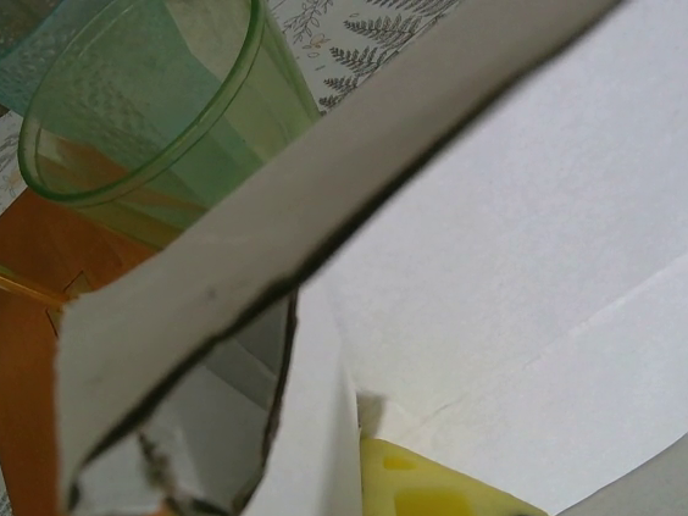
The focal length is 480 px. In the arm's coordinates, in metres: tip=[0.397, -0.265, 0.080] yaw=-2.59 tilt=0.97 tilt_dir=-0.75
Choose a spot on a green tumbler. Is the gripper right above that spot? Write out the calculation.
Green tumbler: pixel (170, 98)
Where the gripper would land: (430, 489)
Error right in the picture ≈ -0.069 m
Error up in the picture ≈ 0.132 m
Picture right, in the arm's axes = (cos(yaw), sin(yaw)) = (cos(-2.59), sin(-2.59)) = (-0.852, -0.524)
Picture up, in the arm's axes = (-sin(yaw), cos(yaw)) = (0.524, -0.852)
Move = error right × picture right + error up × picture up = -0.069 × (-0.852, -0.524) + 0.132 × (0.524, -0.852) = (0.128, -0.076) m
Target = tip + move = (0.397, -0.265) + (0.128, -0.076) = (0.525, -0.341) m
Length of the move = √(0.128² + (-0.076)²) = 0.149 m
Lined up (within 0.02 m)? 0.149 ≥ 0.02, so no
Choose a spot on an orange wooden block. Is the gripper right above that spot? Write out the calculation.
Orange wooden block: pixel (40, 238)
Where the gripper would land: (430, 489)
Error right in the picture ≈ -0.189 m
Error up in the picture ≈ 0.127 m
Picture right, in the arm's axes = (cos(yaw), sin(yaw)) = (cos(-2.59), sin(-2.59)) = (-0.852, -0.524)
Picture up, in the arm's axes = (-sin(yaw), cos(yaw)) = (0.524, -0.852)
Move = error right × picture right + error up × picture up = -0.189 × (-0.852, -0.524) + 0.127 × (0.524, -0.852) = (0.228, -0.009) m
Target = tip + move = (0.397, -0.265) + (0.228, -0.009) = (0.625, -0.274) m
Length of the move = √(0.228² + (-0.009)²) = 0.228 m
Lined up (within 0.02 m)? 0.228 ≥ 0.02, so no
